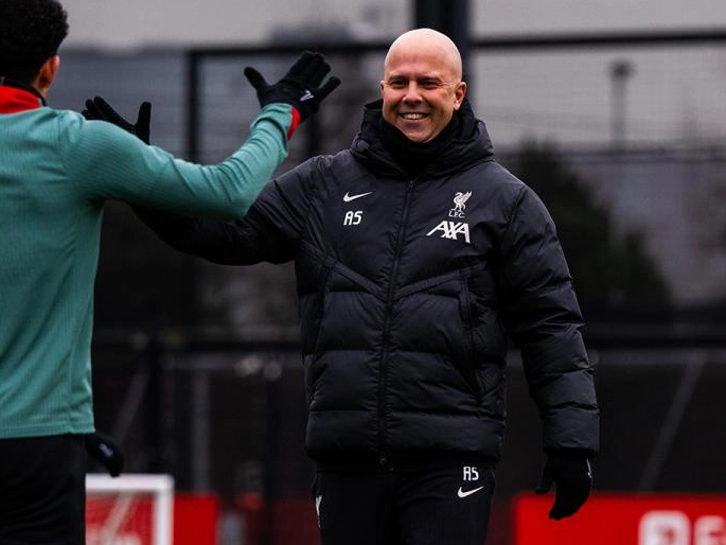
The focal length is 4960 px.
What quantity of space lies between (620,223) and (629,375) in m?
1.78

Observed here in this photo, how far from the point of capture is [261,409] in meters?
46.7

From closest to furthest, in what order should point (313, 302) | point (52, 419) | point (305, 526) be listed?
point (52, 419) < point (313, 302) < point (305, 526)

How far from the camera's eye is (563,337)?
13.6m

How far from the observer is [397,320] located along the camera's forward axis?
13557mm

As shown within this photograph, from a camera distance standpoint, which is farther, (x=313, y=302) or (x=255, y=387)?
(x=255, y=387)

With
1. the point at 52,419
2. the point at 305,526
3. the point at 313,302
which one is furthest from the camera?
the point at 305,526

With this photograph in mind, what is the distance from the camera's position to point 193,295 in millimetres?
49887

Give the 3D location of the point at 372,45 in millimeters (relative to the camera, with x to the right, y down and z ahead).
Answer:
(92, -2196, 47964)

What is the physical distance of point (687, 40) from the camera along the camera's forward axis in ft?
151

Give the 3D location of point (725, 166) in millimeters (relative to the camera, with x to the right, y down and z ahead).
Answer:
(3378, -983, 46313)

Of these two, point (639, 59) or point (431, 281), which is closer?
point (431, 281)

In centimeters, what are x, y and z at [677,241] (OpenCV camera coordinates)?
(297, -29, 4690)

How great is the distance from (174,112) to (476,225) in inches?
1505

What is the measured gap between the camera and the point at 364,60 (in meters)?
52.7

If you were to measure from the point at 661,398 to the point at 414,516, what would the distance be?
1274 inches

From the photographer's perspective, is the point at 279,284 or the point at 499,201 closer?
the point at 499,201

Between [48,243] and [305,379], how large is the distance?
243 centimetres

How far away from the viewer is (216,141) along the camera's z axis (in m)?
48.2

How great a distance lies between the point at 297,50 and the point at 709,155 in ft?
14.2

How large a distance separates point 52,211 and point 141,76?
4730 cm

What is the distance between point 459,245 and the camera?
13624mm

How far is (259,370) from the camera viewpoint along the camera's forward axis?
154 ft
